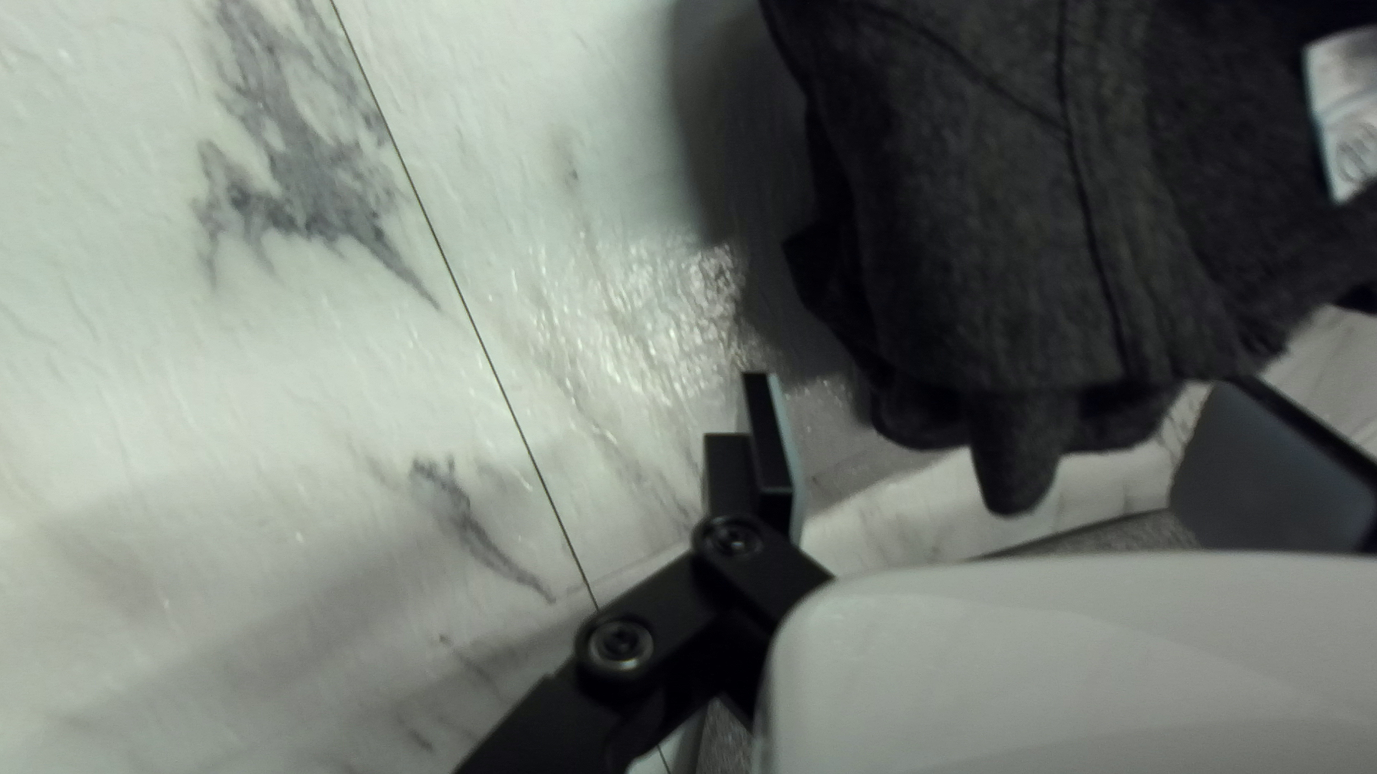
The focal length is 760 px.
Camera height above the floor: 20.9 centimetres.
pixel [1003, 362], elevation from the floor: 8.3 centimetres.
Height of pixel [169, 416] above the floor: 0.0 centimetres.
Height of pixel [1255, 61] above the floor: 6.7 centimetres.
